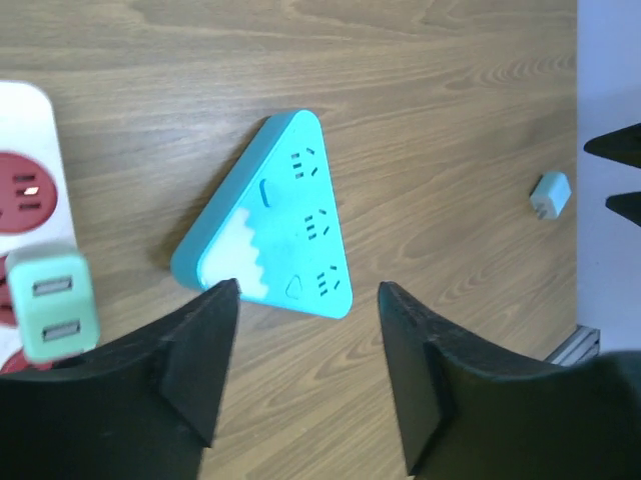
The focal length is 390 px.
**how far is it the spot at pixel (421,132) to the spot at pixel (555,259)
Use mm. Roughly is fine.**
336

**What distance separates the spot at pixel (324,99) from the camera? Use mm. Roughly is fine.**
297

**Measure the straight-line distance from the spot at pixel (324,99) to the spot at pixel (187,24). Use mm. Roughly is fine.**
106

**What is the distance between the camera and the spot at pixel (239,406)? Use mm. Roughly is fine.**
290

